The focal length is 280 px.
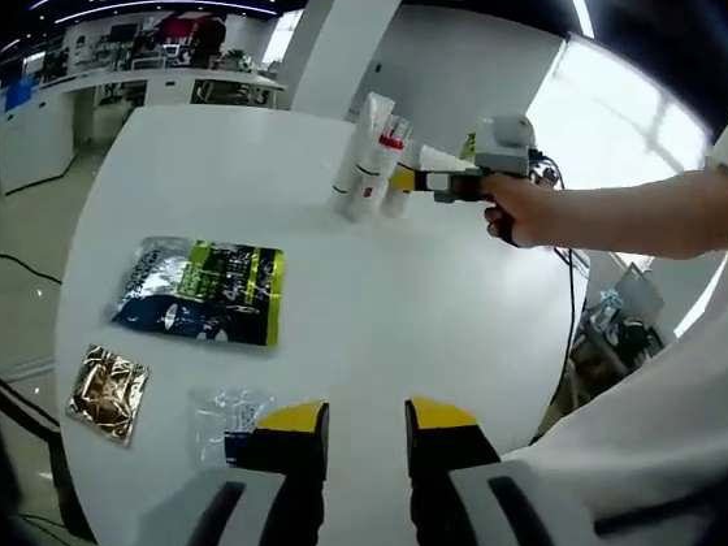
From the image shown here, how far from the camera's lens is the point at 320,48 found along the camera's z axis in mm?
1950

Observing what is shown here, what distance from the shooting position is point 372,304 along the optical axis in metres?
0.287

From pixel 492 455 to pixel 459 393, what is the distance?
0.628 feet

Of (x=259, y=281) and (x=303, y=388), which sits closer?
(x=303, y=388)

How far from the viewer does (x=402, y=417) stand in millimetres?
199

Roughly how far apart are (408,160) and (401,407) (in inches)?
12.14

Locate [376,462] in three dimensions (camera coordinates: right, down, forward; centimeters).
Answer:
(0.9, 13.5, 16.3)

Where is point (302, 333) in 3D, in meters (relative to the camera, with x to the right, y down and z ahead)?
(-0.053, 0.052, 0.227)

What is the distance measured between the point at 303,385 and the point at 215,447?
0.274 feet

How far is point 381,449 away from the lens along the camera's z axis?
6.79 inches

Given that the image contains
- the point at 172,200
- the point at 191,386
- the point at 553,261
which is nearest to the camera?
the point at 191,386

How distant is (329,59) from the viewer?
6.842ft

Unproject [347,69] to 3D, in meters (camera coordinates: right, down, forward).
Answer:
(-0.166, -2.103, 2.266)

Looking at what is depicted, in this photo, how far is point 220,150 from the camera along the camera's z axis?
446 millimetres

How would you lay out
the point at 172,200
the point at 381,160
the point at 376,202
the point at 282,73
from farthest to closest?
the point at 282,73 → the point at 376,202 → the point at 381,160 → the point at 172,200

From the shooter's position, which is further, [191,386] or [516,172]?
[516,172]

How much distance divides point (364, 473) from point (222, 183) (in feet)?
1.316

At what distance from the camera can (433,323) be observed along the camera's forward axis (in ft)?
0.991

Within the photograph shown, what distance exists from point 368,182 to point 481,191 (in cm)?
15.8

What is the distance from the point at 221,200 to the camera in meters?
0.324

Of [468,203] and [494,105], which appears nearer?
[468,203]

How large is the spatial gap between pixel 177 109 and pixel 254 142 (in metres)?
0.400

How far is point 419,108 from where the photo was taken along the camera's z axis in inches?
105.15
